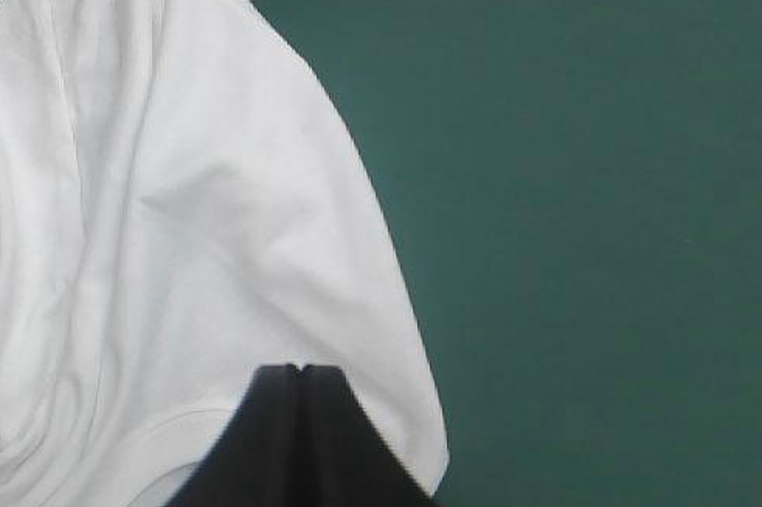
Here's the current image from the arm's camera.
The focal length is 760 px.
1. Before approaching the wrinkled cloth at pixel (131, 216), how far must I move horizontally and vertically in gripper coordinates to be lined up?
You'd move 0.075m to the left and 0.050m down.
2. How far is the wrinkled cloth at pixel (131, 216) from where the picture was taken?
Roughly 0.351m.
